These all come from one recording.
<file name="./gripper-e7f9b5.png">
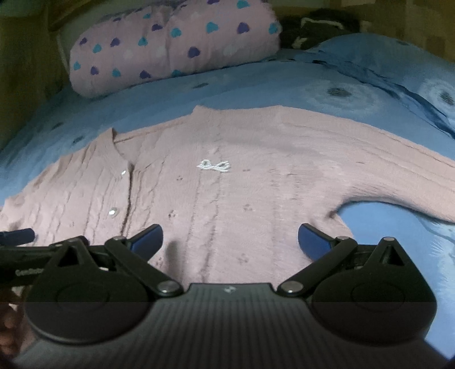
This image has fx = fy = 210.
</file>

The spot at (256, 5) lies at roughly 21.1 inches from the camera.
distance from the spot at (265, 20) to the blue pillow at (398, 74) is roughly 17.8 inches
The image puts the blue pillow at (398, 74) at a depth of 12.8 inches.
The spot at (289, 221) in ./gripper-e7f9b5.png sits 6.3 inches from the camera.
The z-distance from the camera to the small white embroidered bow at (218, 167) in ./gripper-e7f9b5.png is 8.6 inches.
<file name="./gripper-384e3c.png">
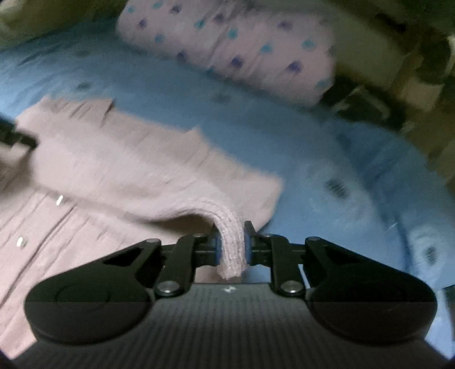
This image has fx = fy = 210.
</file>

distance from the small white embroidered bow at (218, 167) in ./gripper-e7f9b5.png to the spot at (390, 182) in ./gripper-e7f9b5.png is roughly 6.8 inches
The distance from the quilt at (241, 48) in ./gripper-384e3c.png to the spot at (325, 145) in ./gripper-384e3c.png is 15.5 inches.
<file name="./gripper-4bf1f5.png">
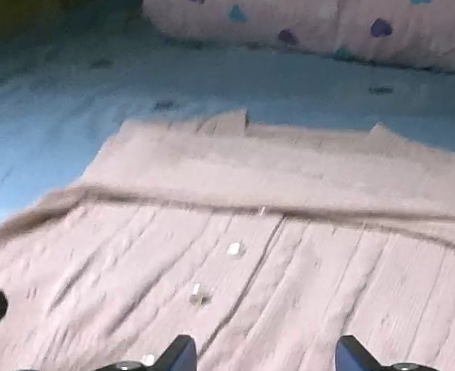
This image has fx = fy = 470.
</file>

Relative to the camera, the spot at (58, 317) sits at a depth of 11.4 inches.
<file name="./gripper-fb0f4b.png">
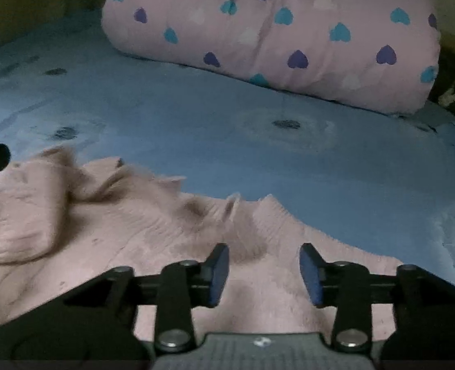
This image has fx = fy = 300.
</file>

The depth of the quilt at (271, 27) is 22.2 inches.
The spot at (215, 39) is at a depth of 24.3 inches.
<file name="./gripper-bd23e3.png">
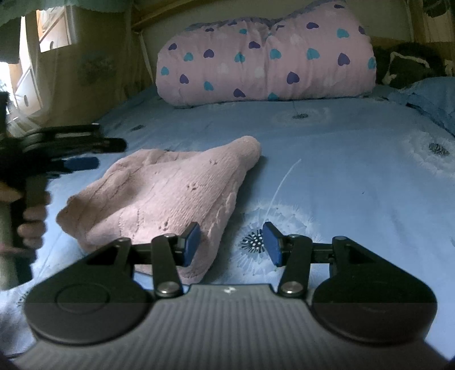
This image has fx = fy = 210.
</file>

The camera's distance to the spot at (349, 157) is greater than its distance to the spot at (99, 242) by 5.7 inches.
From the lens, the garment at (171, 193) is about 6.7 inches away.
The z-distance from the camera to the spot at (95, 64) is 36.7 inches.
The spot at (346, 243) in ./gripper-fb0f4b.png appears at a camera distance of 10.7 inches.
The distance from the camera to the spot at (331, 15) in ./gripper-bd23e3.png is 20.3 inches.
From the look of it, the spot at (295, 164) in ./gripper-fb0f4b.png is 15.4 inches from the camera.
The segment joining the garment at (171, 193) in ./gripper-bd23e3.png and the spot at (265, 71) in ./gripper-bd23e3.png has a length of 23.9 inches.
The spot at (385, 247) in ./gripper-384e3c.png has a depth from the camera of 10.9 inches.
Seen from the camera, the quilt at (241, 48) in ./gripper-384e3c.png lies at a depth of 22.8 inches.
